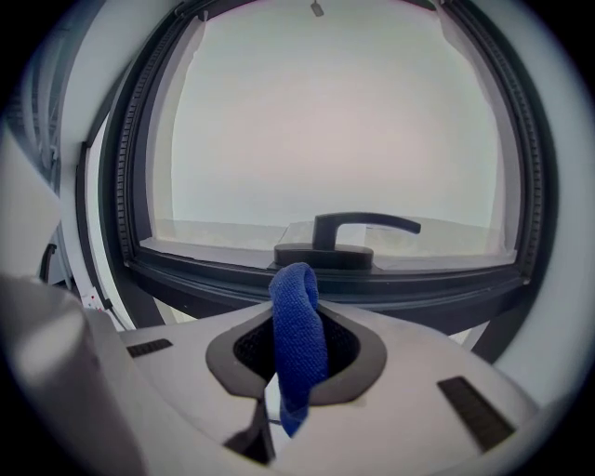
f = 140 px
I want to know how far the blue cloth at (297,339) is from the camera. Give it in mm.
60 mm
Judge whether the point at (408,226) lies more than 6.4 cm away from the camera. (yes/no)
yes
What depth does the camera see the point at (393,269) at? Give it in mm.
148 mm
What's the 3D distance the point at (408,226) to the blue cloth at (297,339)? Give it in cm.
15.8 cm
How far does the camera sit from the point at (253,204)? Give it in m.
0.195 m
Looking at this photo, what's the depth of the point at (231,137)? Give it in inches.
7.1 in
